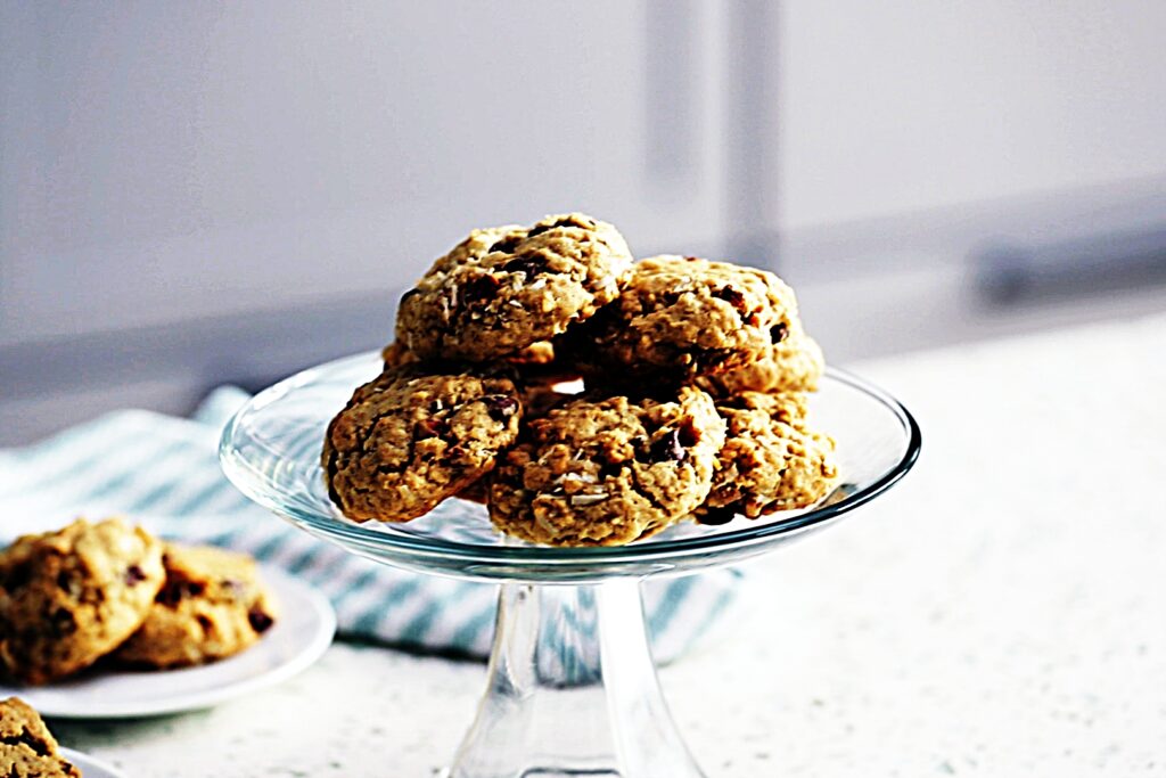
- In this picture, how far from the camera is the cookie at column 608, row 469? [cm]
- about 74.4 cm
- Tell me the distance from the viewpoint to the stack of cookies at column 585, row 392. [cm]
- about 78.7 cm
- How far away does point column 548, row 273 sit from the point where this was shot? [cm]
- about 76.5 cm
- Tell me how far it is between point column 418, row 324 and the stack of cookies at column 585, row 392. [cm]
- about 5.7 cm
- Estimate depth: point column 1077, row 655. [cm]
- about 96.1 cm
